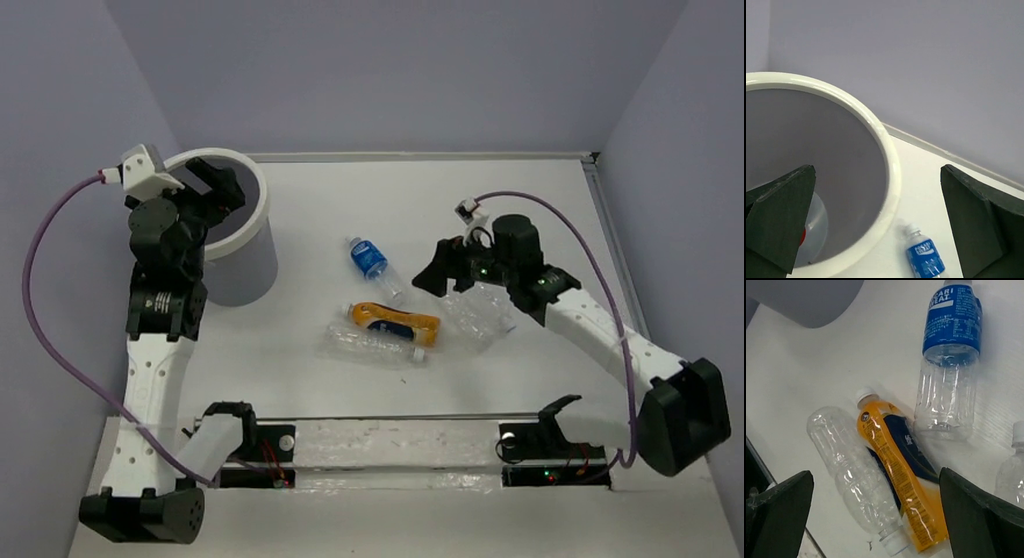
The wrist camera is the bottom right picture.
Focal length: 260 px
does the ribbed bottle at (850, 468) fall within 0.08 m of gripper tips nope
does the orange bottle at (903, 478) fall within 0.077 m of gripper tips nope
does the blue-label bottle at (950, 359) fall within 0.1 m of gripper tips nope
